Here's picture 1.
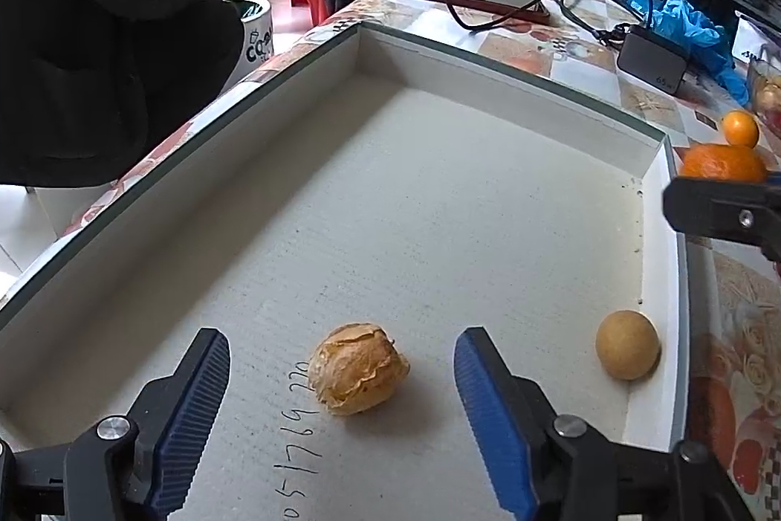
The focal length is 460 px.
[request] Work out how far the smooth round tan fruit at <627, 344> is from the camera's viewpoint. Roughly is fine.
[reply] The distance between the lens and the smooth round tan fruit at <627, 344> is 135 mm.
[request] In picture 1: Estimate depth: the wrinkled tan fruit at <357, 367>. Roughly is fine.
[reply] The image puts the wrinkled tan fruit at <357, 367> at a depth of 127 mm.
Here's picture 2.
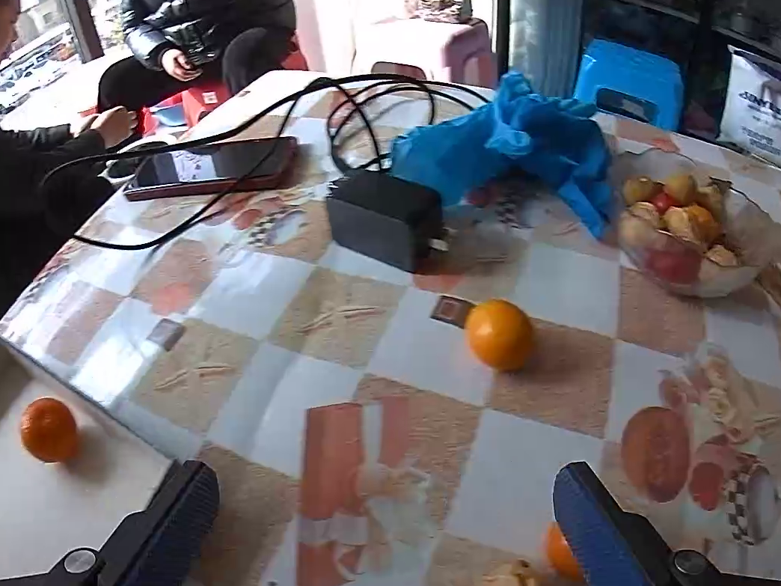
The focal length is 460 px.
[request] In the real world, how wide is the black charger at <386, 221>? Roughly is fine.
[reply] Edge to edge, the black charger at <386, 221> spans 71 mm.
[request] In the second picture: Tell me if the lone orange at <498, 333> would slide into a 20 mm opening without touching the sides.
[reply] No
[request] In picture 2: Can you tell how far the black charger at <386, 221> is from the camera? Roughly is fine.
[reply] The z-distance from the camera to the black charger at <386, 221> is 256 mm.
